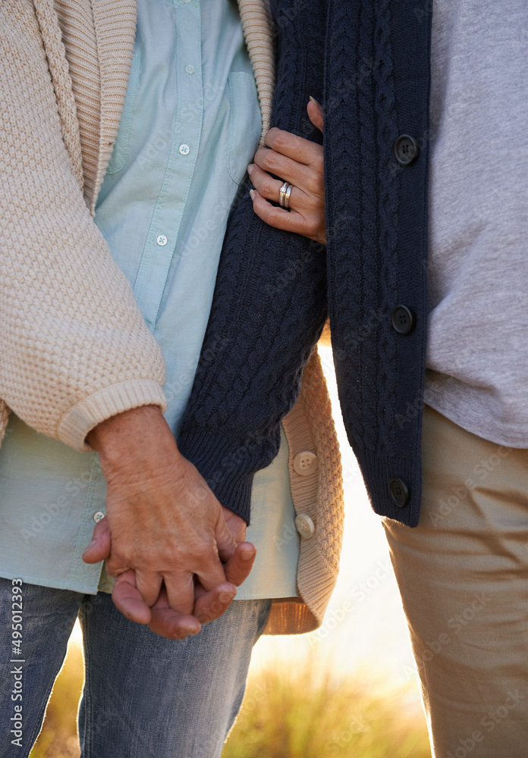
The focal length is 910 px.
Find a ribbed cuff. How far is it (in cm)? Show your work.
Location: (107, 408)
Edges: (57, 434), (158, 383)
Size in the image = √((158 - 57)² + (434 - 383)²) = 113 px
True size ≈ 10.5 cm
Depth = focal length · true size / size in the image = 910 · 10.5 / 113 = 84.6 cm
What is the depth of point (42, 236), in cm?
86.1
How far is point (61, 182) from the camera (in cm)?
88.9
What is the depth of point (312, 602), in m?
1.082
